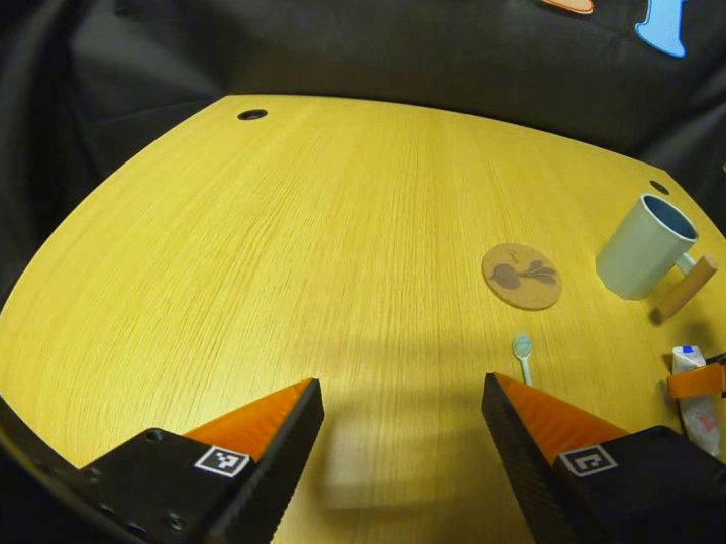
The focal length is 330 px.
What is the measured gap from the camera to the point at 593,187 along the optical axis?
39.9cm

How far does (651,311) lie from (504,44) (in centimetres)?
57.0

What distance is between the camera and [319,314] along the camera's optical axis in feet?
0.756

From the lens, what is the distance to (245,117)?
470 millimetres

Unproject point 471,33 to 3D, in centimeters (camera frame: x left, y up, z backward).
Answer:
(-18.0, 49.3, -41.1)

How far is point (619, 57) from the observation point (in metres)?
0.358

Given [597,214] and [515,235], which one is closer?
[515,235]

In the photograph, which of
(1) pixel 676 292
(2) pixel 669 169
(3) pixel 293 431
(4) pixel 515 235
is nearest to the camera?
(3) pixel 293 431

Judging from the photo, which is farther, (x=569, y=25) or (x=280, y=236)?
(x=569, y=25)

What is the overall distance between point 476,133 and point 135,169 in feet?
1.813

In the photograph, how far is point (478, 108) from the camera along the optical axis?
54.6 cm

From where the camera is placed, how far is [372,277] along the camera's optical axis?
10.09 inches

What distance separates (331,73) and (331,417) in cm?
62.7

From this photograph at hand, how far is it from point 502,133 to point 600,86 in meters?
0.292

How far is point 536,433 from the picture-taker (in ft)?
0.287

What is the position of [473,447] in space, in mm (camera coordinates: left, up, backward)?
(-63, -126, -165)

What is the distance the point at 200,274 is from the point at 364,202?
178 mm

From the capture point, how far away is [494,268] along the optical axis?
0.266 metres

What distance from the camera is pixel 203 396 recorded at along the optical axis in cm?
18.0

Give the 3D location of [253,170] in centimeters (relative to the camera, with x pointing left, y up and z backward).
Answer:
(13.5, 13.5, -35.6)

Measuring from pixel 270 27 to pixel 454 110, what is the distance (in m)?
0.422

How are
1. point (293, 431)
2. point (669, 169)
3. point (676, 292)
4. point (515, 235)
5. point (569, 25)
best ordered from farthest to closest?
point (669, 169)
point (569, 25)
point (515, 235)
point (676, 292)
point (293, 431)

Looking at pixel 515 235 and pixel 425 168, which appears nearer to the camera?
pixel 515 235
